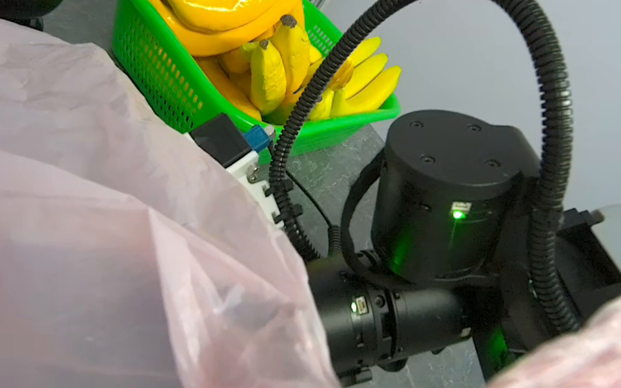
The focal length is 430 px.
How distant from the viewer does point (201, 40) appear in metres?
0.428

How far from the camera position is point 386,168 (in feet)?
0.564

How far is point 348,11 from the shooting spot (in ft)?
2.851

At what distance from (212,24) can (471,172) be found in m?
0.323

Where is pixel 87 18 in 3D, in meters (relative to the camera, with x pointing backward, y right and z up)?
(-0.466, -0.253, 0.187)

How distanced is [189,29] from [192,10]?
0.077 feet

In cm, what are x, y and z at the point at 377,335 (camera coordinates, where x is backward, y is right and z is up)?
(-20.0, 2.9, -5.8)

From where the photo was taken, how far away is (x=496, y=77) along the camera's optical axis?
719mm

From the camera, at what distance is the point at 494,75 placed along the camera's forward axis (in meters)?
0.720

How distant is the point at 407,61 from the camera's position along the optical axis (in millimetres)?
802

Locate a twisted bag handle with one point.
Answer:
[535, 381]

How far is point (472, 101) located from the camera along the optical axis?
29.28 inches

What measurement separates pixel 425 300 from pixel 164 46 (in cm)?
29.1

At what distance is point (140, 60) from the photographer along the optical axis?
0.413 metres
